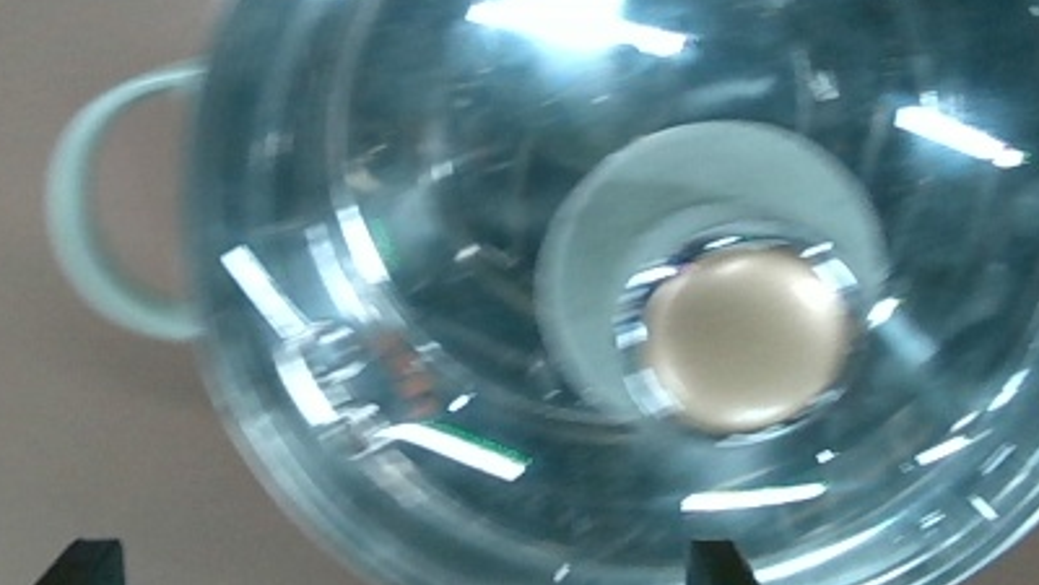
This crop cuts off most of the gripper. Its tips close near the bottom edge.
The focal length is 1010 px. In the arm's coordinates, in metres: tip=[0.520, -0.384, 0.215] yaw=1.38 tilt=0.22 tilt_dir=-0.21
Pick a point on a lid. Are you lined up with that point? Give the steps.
Lid: pixel (713, 24)
Going straight down, the gripper lands at: (442, 183)
Error right in the picture ≈ 0.083 m
Error up in the picture ≈ 0.063 m
Picture right, in the arm's axes = (cos(yaw), sin(yaw)) = (cos(1.38), sin(1.38)) = (0.190, 0.982)
Picture up, in the arm's axes = (-sin(yaw), cos(yaw)) = (-0.982, 0.190)
Move = error right · picture right + error up · picture up = 0.083 · (0.190, 0.982) + 0.063 · (-0.982, 0.190) = (-0.046, 0.093) m
Goal = tip + move = (0.520, -0.384) + (-0.046, 0.093) = (0.474, -0.291) m
Distance to move = √((-0.046)² + 0.093²) = 0.104 m
Lined up (within 0.02 m)? 0.104 ≥ 0.02, so no
